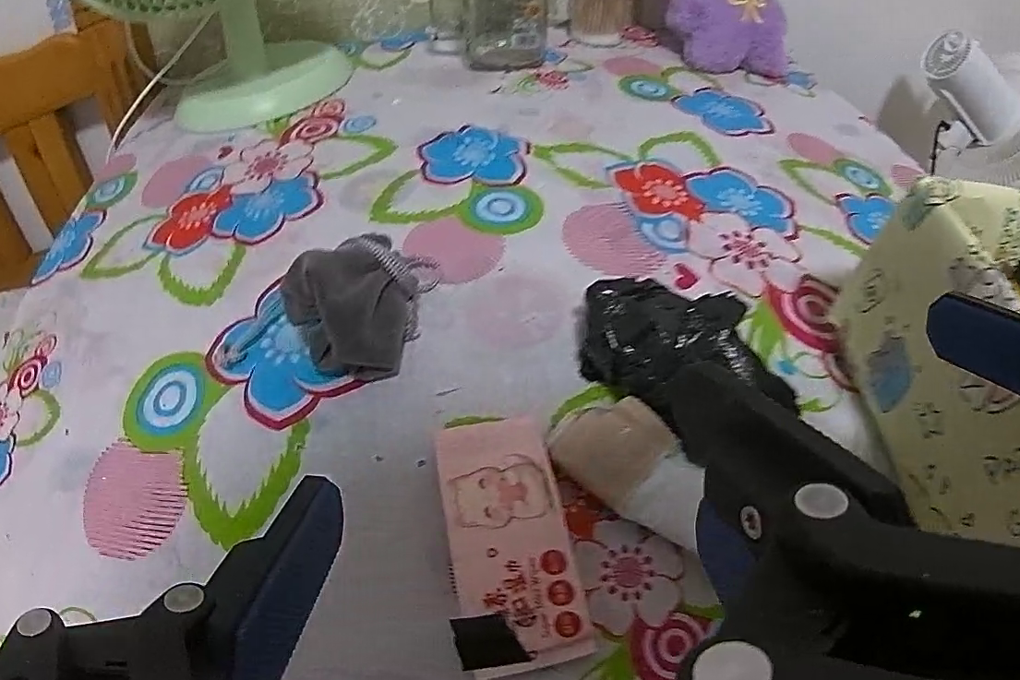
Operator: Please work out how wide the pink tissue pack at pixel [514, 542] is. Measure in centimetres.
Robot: About 4.0 centimetres.
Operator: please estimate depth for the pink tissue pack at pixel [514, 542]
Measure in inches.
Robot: About 7.0 inches.
